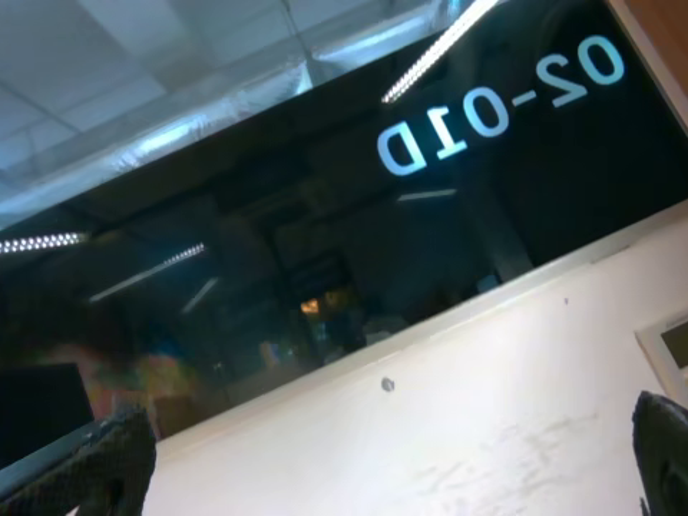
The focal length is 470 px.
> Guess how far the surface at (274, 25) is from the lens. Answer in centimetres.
About 77.0 centimetres.
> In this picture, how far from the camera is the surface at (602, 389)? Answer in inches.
Approximately 23.6 inches.
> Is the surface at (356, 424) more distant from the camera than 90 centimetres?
Nope
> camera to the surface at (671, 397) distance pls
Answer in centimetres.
That's 57.5 centimetres.
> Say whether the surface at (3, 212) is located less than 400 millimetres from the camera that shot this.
Nope
